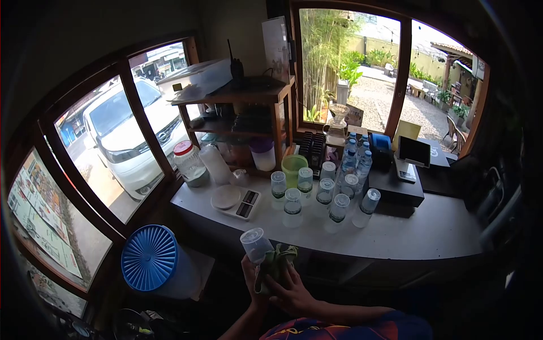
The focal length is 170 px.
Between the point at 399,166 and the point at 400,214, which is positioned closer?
the point at 400,214

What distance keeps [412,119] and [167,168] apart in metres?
5.68

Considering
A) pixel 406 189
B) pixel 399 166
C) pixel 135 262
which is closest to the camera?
pixel 135 262

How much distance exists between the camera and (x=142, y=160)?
182.0 centimetres

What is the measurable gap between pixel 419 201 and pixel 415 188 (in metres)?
0.07

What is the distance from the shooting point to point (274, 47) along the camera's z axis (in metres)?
0.64

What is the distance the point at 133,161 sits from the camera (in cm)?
178.8

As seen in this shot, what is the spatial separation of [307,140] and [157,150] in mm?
848

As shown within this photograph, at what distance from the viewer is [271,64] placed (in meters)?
0.73

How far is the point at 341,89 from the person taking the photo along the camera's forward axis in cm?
371.6

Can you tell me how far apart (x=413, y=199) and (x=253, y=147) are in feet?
2.75

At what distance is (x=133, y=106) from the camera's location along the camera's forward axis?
59.9cm

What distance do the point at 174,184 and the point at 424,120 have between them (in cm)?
612.2

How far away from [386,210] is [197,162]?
3.289ft

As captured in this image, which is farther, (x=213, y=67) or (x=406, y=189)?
(x=213, y=67)

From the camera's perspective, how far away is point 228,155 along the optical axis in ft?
3.30

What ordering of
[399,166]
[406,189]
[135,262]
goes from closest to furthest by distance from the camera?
[135,262] < [406,189] < [399,166]

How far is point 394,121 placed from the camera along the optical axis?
2.912ft

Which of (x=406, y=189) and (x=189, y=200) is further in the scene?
(x=189, y=200)

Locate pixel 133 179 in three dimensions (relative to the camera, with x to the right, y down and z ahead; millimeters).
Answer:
(-1861, 187, 1827)

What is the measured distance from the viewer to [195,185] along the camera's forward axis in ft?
3.10

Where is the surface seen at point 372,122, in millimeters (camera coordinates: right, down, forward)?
(2451, -1037, 3565)

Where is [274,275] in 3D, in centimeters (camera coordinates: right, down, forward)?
(1.0, 25.5, 34.7)
